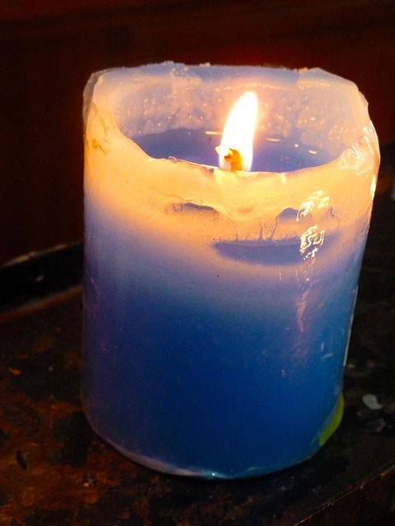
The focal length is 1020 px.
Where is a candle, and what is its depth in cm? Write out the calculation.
Location: (220, 263)
Edges: (207, 477), (234, 69)
Span in pixels = sqrt((234 - 207)^2 + (477 - 69)^2) = 409 px
True span ≈ 10.4 cm
Distance from the camera = focal length * true span / span in pixels = 1020 * 10.4 / 409 = 25.9 cm
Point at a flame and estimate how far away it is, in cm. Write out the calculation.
Location: (239, 131)
Edges: (228, 168), (248, 91)
Span in pixels = sqrt((248 - 228)^2 + (168 - 91)^2) = 80 px
True span ≈ 2.0 cm
Distance from the camera = focal length * true span / span in pixels = 1020 * 2.0 / 80 = 25.5 cm
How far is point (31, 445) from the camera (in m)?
0.279
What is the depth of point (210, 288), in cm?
24.6
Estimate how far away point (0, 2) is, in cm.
30.4
